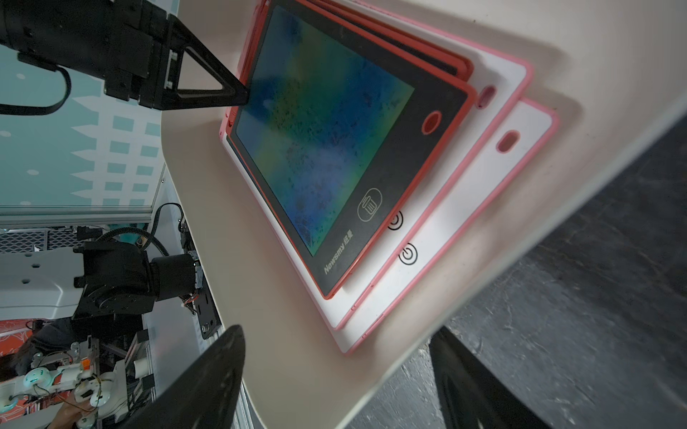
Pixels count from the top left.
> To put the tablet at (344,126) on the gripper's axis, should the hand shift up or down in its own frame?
Up
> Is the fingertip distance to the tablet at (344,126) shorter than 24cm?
Yes
